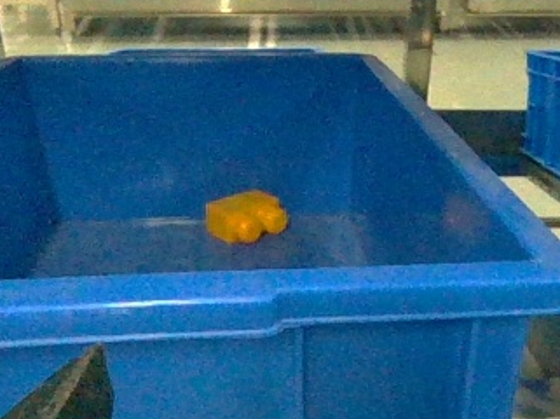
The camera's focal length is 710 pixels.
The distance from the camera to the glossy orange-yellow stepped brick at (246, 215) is 66.5 centimetres.
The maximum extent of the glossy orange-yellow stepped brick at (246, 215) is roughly 7.8 centimetres.
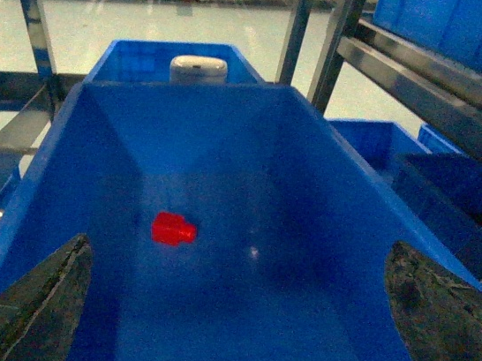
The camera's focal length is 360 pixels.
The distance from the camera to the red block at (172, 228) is 48.9 centimetres.
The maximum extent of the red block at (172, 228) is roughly 6.4 centimetres.
